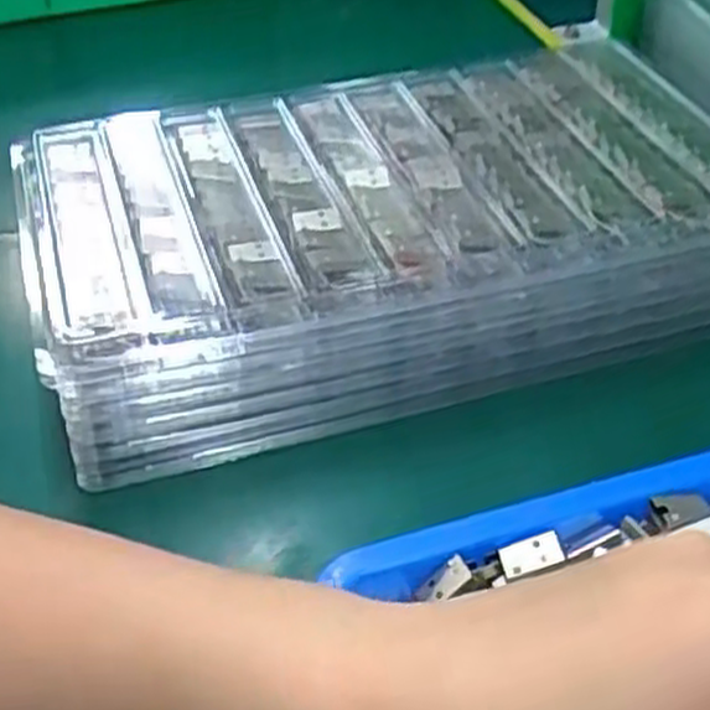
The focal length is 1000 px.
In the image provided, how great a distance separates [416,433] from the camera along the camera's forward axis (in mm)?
381

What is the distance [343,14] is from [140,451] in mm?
493

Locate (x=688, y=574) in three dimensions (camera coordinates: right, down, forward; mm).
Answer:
(65, 42, 191)

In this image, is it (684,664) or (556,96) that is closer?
(684,664)

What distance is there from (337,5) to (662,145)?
0.396 meters

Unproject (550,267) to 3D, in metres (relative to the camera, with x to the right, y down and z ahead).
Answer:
(0.072, -0.032, 0.366)

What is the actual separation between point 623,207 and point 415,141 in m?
0.095

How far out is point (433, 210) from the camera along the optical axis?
38.2 cm

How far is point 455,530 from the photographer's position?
1.003ft

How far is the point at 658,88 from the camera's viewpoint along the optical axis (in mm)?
450

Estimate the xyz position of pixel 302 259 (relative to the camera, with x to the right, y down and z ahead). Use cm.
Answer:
(-1.9, -3.5, 36.6)

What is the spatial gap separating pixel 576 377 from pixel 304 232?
11.9 cm

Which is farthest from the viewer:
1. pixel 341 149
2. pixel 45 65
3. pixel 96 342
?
pixel 45 65

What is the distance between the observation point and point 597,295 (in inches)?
14.76

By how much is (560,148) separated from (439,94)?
68 mm

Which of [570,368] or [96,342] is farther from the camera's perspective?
[570,368]

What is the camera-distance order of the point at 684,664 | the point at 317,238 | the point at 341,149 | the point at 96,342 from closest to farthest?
the point at 684,664 < the point at 96,342 < the point at 317,238 < the point at 341,149

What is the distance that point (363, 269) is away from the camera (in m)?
0.363

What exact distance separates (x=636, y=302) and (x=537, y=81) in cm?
14.0

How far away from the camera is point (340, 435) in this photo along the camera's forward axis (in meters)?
0.373

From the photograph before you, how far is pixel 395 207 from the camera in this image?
38.6 centimetres

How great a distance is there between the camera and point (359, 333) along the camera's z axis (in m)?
0.348

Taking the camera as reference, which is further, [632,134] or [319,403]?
[632,134]
